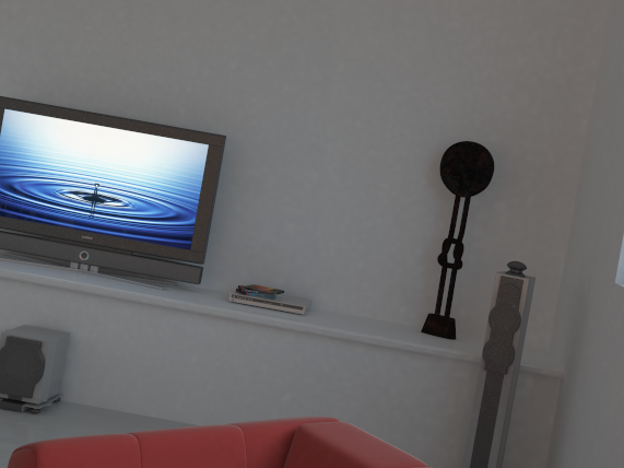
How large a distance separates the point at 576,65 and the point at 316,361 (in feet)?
7.57

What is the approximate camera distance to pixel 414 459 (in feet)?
8.53

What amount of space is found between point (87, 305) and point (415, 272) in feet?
6.13

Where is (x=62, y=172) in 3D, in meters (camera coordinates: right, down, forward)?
(-1.43, -0.36, 5.72)

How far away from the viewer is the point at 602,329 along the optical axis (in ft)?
14.0

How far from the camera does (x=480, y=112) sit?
568cm

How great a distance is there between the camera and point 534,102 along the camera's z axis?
5.64 metres

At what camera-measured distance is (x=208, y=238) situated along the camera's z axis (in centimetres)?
571

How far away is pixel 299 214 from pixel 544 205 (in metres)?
1.46

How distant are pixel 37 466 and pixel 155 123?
371 centimetres

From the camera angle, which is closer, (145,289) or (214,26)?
(145,289)

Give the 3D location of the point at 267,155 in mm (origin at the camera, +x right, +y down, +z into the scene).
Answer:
(-265, -468, 5830)

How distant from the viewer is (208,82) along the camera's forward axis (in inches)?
230

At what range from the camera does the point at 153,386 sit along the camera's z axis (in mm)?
5349

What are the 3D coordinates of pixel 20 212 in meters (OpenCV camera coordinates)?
(-1.67, -0.13, 5.76)

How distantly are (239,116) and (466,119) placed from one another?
135 cm

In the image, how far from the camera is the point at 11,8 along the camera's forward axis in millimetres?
5967

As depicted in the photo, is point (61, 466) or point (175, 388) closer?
point (61, 466)

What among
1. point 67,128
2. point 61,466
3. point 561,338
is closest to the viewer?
point 61,466

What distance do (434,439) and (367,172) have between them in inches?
63.3

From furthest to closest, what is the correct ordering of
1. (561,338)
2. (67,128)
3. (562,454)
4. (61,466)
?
(67,128) > (561,338) > (562,454) > (61,466)

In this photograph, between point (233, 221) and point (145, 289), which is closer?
point (145, 289)

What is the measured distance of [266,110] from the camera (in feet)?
19.1
